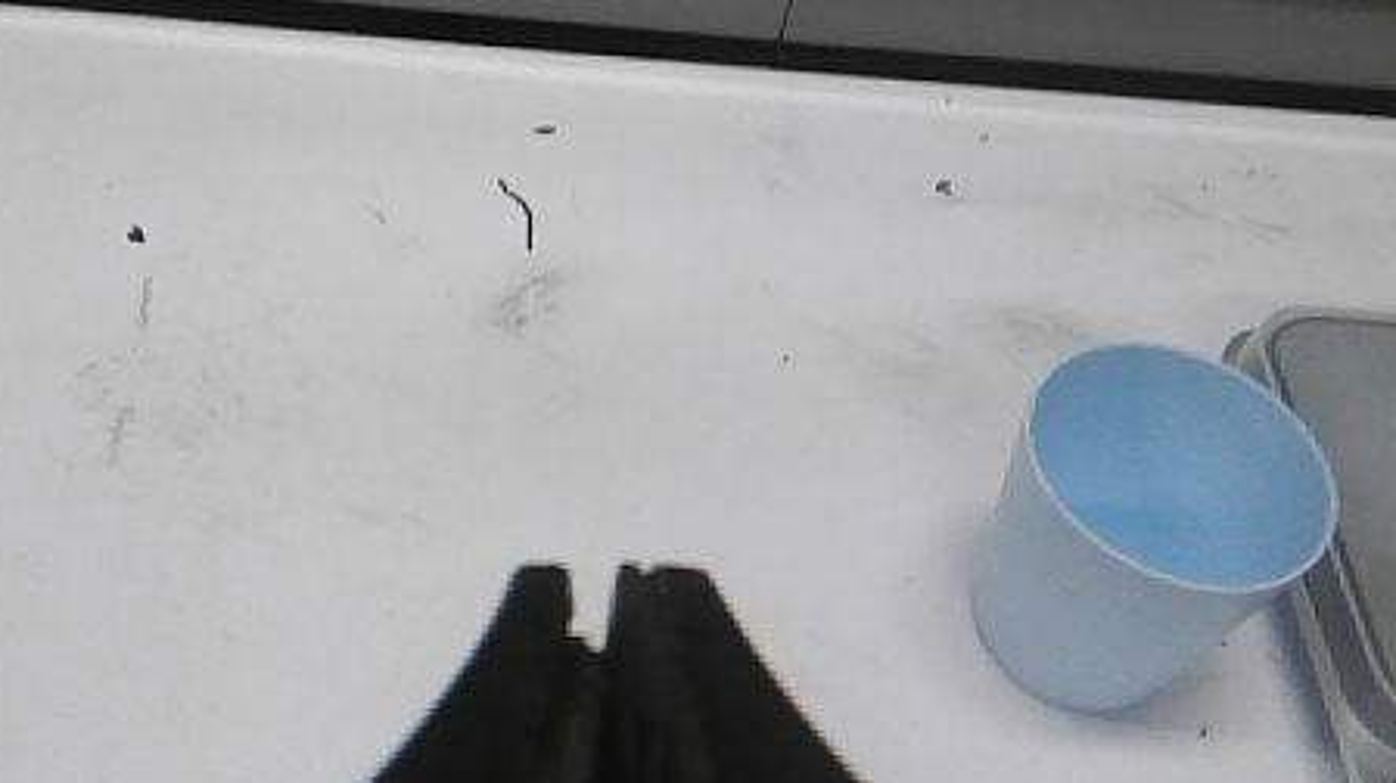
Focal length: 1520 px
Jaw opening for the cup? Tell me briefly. Close to 99 millimetres.
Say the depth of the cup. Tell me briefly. 432 millimetres from the camera.
